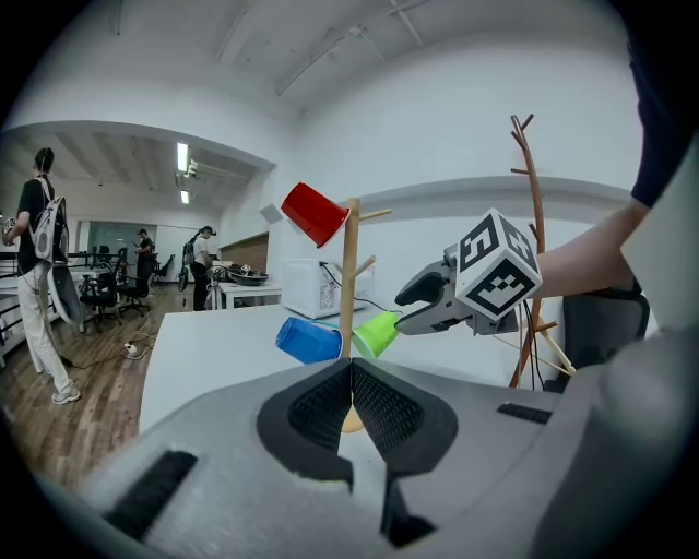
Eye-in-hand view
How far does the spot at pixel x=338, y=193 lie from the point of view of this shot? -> Close to 47.9 in.
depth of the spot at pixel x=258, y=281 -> Close to 54.8 in.
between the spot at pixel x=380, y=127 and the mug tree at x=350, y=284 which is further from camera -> The spot at pixel x=380, y=127 is the farther one.
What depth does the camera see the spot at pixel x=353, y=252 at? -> It's 9.5 in away.
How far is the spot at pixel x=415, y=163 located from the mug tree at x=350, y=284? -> Approximately 38.5 in.
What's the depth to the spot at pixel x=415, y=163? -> Approximately 32.2 in.
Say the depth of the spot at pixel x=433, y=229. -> Somewhere near 35.3 in.
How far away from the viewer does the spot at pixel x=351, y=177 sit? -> 44.6 in or so.
